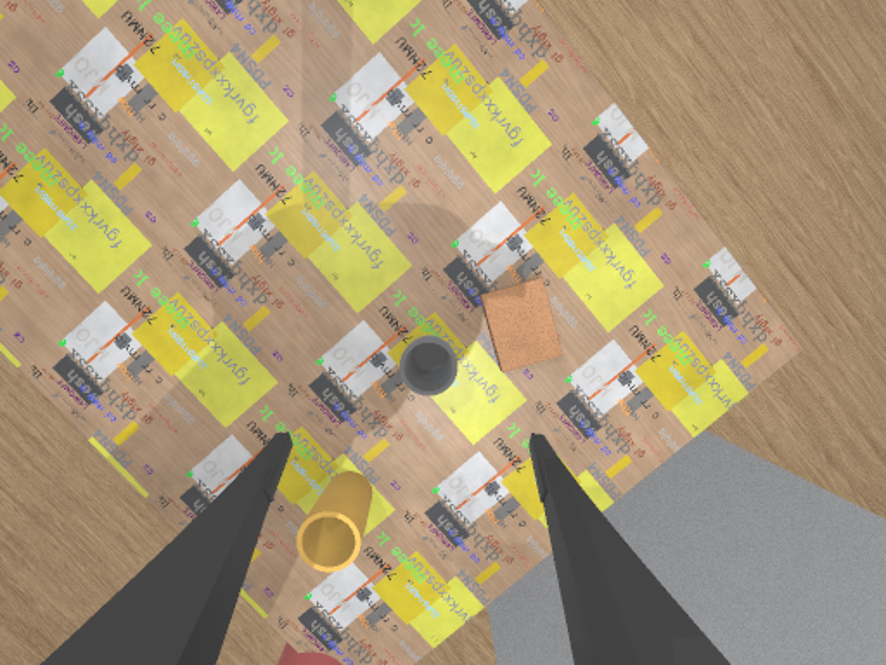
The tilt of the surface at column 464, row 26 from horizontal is 0 degrees.
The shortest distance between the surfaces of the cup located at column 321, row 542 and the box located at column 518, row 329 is 0.17 m.
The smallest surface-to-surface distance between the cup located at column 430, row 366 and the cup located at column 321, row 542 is 0.11 m.
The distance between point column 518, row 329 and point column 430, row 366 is 0.09 m.
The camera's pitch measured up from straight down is 5 degrees.
